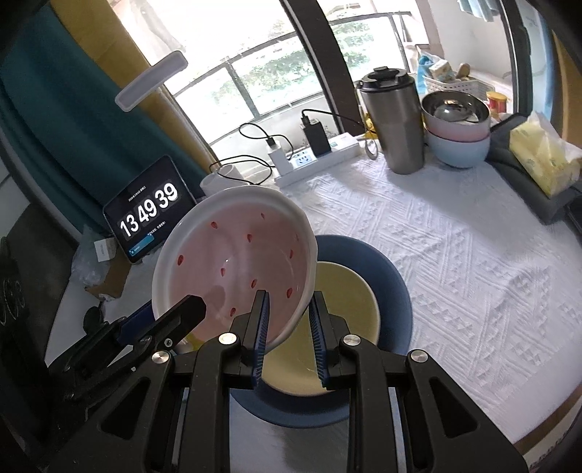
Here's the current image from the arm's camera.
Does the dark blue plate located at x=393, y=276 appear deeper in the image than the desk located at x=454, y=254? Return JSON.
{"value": false}
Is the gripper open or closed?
The gripper is open, with a gap between its two black fingers.
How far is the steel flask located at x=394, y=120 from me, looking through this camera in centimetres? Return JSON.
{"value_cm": 26.0}
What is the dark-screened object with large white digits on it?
A digital clock display
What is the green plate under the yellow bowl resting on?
The plate is dark blue; it's on the table.
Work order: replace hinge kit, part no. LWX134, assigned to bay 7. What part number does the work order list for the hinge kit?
The work order lists part number LWX134.
